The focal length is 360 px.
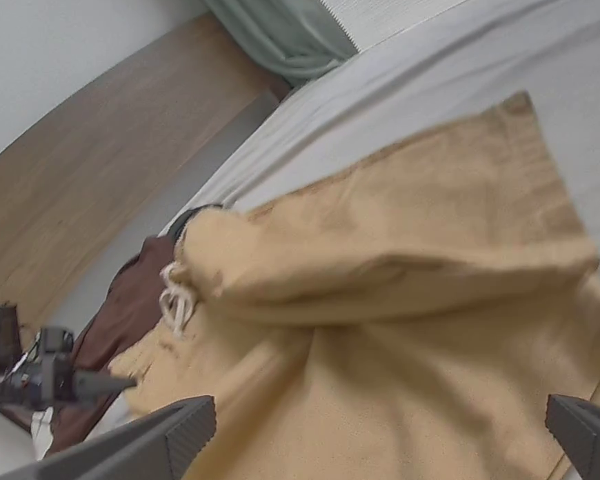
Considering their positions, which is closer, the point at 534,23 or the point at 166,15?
the point at 534,23

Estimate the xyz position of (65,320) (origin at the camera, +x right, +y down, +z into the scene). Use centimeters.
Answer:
(-62.7, 21.1, 88.2)

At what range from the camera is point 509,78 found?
12.35 inches

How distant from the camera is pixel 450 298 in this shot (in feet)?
0.500

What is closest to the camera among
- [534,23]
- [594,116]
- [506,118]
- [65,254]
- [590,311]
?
[590,311]

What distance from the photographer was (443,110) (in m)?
0.367

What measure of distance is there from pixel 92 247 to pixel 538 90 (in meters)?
1.057

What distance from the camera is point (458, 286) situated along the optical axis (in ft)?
0.479

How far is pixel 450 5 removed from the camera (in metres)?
0.942

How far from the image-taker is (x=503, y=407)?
124 millimetres

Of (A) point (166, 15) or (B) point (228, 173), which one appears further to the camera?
(A) point (166, 15)

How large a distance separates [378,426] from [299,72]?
1310mm

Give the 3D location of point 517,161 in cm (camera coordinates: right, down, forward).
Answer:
(15.1, -5.6, 21.6)

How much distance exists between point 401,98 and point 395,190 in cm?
24.8

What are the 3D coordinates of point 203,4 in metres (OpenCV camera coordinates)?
(-0.424, -0.917, 1.267)

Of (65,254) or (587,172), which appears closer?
(587,172)

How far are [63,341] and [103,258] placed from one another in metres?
0.637

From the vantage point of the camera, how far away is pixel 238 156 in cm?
107.2

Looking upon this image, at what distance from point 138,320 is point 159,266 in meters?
0.120

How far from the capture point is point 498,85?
32.0 cm

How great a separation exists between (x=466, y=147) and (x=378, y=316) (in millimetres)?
177

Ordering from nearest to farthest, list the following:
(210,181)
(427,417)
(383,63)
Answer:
(427,417) → (383,63) → (210,181)

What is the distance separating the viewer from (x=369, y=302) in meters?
0.185
